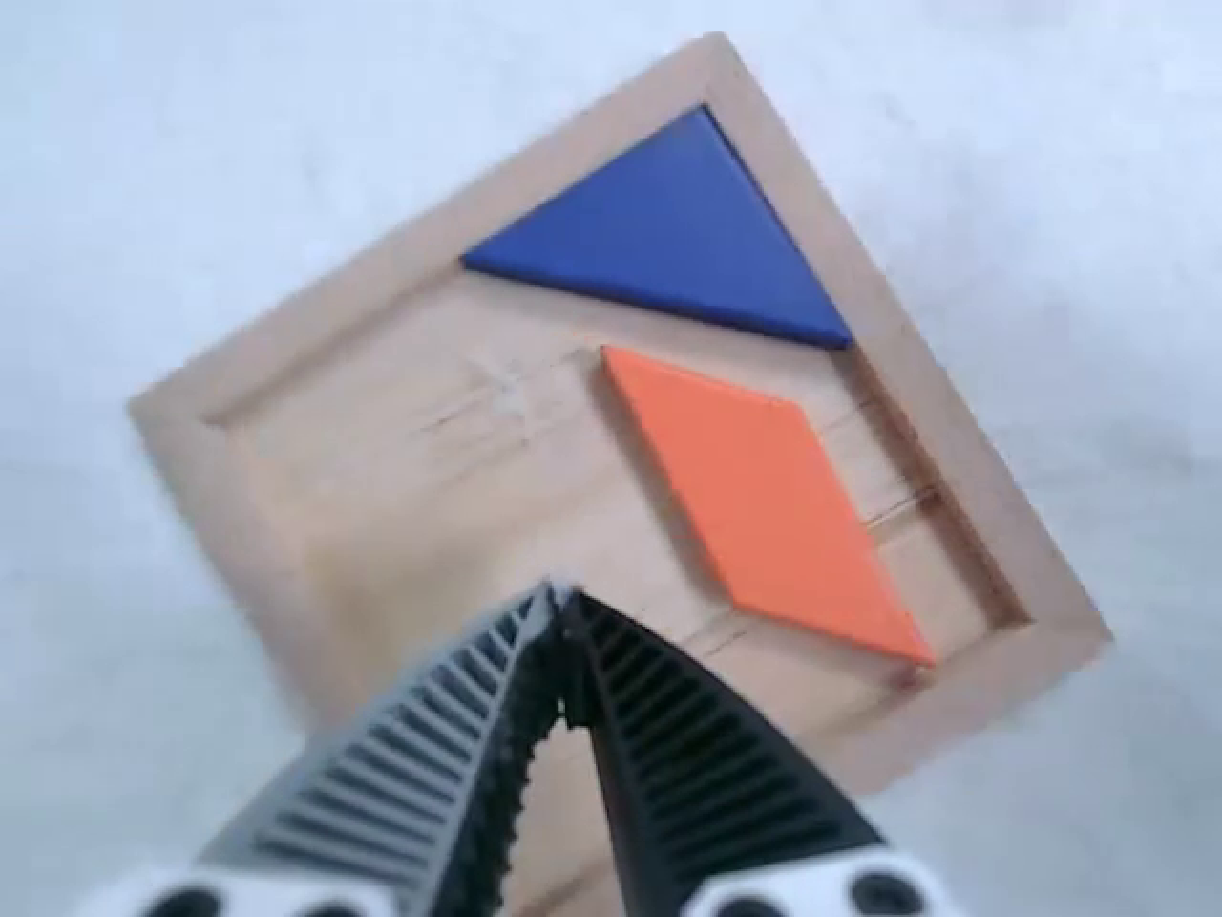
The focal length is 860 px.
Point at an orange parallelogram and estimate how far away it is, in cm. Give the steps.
Location: (776, 505)
Endpoints: (701, 542), (833, 470)
Span in pixels = √((833 - 701)² + (542 - 470)²) = 150 px
True span ≈ 2.6 cm
Depth = focal length · true span / span in pixels = 860 · 2.6 / 150 = 14.9 cm
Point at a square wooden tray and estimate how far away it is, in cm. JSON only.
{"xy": [212, 411], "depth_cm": 15.4}
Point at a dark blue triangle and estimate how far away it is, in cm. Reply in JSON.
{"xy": [669, 239], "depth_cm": 14.7}
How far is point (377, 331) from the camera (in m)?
0.15
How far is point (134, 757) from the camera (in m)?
0.15
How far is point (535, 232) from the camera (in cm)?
14.9
